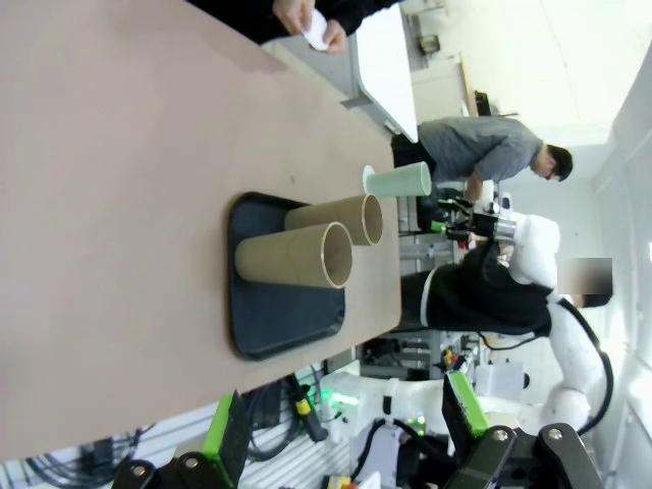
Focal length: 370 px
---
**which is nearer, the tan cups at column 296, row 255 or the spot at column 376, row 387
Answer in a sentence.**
Measured from the camera, the closer of the tan cups at column 296, row 255 and the spot at column 376, row 387 is the tan cups at column 296, row 255.

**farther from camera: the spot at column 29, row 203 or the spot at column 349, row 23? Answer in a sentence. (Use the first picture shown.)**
Checking the spot at column 29, row 203 against the spot at column 349, row 23, the farther from the camera turns out to be the spot at column 349, row 23.

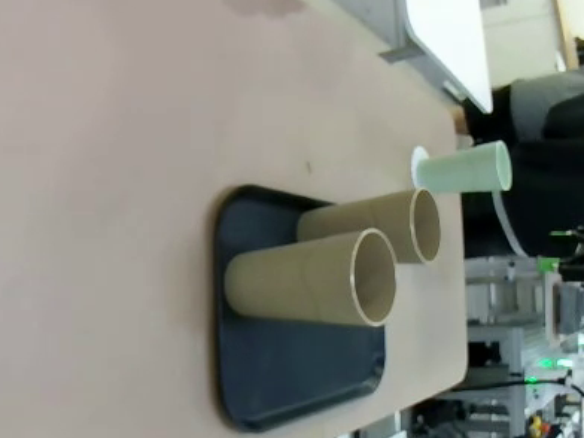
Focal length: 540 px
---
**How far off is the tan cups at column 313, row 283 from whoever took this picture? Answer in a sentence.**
Relative to the camera, the tan cups at column 313, row 283 sit at a depth of 467 millimetres.

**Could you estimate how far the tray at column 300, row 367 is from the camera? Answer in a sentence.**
The distance between the camera and the tray at column 300, row 367 comes out to 630 millimetres.

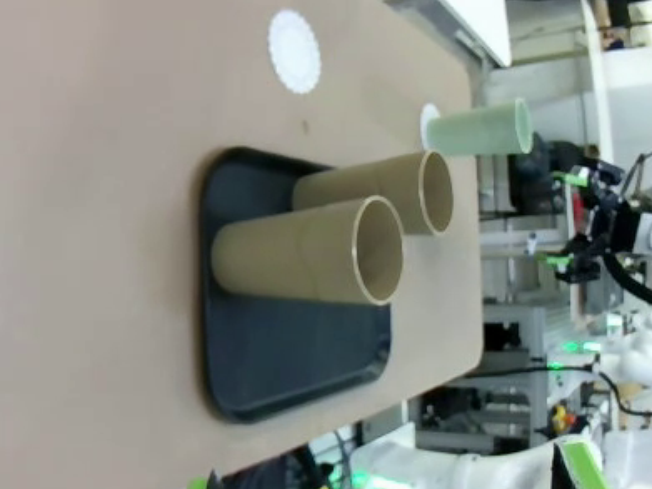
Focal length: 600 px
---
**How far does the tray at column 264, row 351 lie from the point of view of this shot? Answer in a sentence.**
In camera coordinates, the tray at column 264, row 351 has a depth of 597 millimetres.

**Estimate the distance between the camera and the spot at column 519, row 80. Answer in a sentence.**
The camera sees the spot at column 519, row 80 at a depth of 4007 millimetres.

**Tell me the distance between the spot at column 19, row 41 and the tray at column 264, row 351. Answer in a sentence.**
The distance from the spot at column 19, row 41 to the tray at column 264, row 351 is 369 millimetres.

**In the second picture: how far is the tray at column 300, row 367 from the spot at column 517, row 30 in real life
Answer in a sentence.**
In the real scene, the spot at column 517, row 30 and the tray at column 300, row 367 are separated by 4314 millimetres, point to point.

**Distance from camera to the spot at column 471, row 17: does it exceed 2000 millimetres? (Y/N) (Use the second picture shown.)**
N

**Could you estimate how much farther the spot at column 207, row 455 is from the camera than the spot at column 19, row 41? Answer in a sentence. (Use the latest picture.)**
The spot at column 207, row 455 is farther from the camera than the spot at column 19, row 41 by 154 millimetres.

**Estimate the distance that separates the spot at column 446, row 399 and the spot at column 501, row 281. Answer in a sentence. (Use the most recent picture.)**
The spot at column 501, row 281 lies at a distance from the spot at column 446, row 399 of about 820 millimetres.

